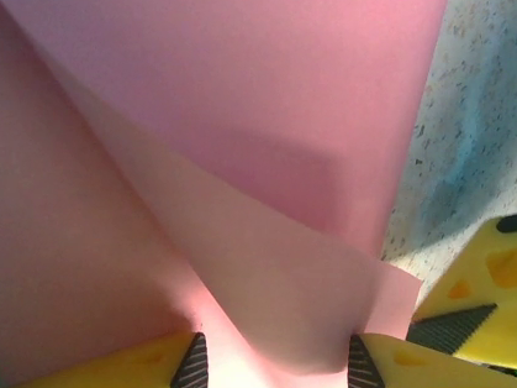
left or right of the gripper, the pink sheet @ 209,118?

left

